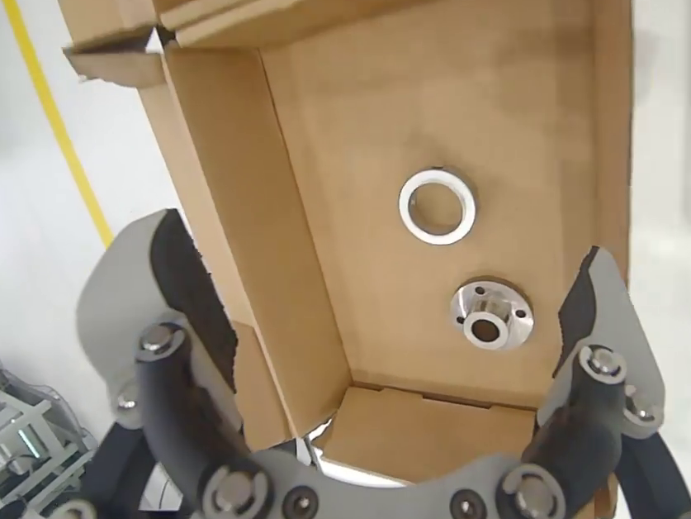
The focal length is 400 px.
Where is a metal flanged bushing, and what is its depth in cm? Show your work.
Position in the image: (493, 315)
Edge pixels: (449, 315), (532, 315)
Apparent size = 532 - 449 = 83 px
True size ≈ 5.6 cm
Depth = focal length * true size / apparent size = 400 * 5.6 / 83 = 27.0 cm
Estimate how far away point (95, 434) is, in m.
2.78
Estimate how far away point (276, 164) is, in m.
0.29
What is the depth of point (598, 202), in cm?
21.4
